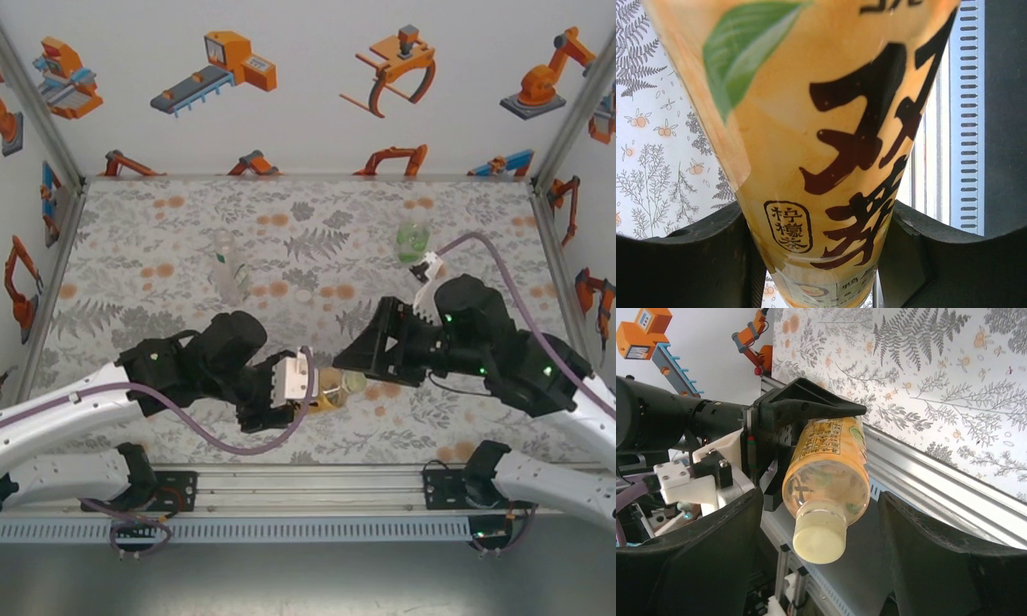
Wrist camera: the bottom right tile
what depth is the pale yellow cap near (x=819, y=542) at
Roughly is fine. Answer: Close to 6 inches.
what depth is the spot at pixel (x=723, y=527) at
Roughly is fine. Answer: Close to 4 inches.
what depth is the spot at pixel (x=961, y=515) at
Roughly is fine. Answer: Close to 15 inches.
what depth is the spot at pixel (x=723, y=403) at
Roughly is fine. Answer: Close to 10 inches.
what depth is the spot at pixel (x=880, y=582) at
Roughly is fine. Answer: Close to 21 inches.
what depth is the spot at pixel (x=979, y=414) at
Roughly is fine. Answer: Close to 13 inches.
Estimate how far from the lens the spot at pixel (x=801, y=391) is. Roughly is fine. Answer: It's roughly 10 inches from the lens.
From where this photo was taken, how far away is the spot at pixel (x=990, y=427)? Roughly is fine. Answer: I'd estimate 13 inches.
